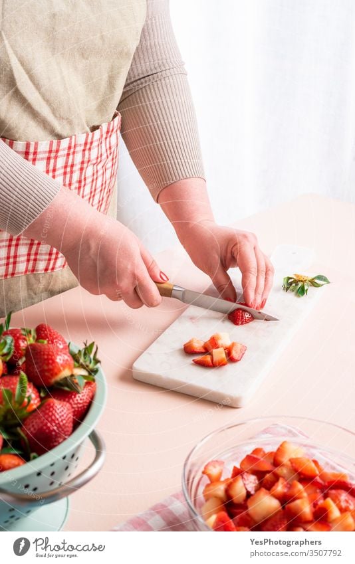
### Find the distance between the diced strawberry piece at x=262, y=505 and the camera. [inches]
25.9 in

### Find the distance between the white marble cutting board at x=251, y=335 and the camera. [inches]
36.3 in

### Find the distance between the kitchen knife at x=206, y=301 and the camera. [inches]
38.6 in

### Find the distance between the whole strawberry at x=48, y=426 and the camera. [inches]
25.0 in

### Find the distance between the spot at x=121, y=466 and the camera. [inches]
29.5 in

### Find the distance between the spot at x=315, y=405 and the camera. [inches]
32.3 in

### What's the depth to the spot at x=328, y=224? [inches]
48.1 in

